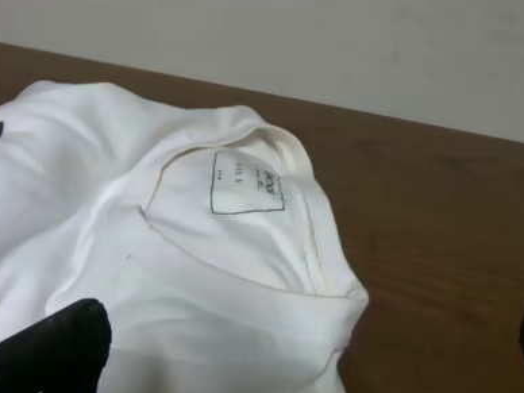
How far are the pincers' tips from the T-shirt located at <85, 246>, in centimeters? about 15.7 centimeters
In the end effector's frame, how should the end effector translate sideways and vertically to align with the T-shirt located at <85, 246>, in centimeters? left 11.0 centimeters, down 5.4 centimeters
